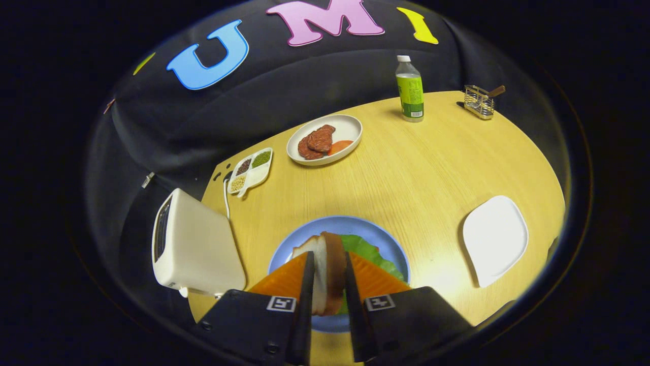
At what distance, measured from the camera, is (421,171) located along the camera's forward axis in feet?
0.93

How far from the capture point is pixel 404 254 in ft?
0.60

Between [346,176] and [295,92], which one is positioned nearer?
[346,176]

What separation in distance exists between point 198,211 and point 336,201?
26.8 centimetres

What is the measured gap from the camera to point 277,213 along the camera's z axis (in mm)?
331

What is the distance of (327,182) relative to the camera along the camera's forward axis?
0.34m

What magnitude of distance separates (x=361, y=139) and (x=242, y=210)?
360 mm

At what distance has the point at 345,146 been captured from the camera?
37.8cm

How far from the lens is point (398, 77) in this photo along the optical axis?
0.28 meters

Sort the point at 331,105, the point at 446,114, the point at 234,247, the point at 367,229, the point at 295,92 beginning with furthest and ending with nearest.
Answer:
the point at 331,105
the point at 295,92
the point at 446,114
the point at 234,247
the point at 367,229

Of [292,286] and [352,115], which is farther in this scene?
[352,115]

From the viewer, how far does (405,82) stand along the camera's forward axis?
278 millimetres

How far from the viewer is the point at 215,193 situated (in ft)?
1.54

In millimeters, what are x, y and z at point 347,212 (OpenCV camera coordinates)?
(30, 45, 284)

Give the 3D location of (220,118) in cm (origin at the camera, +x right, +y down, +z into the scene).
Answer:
(-43.0, -31.7, 48.7)

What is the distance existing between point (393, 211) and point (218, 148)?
74.2 cm

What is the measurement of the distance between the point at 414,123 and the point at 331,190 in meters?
0.31

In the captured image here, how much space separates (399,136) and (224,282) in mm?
497

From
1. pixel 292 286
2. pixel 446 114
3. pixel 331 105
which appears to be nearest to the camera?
pixel 292 286

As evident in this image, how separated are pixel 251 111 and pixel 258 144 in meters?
0.15

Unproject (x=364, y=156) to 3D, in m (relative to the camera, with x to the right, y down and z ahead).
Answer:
(0.076, -0.084, 0.355)

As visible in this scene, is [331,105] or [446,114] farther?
[331,105]

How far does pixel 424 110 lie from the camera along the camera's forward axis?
0.40 metres
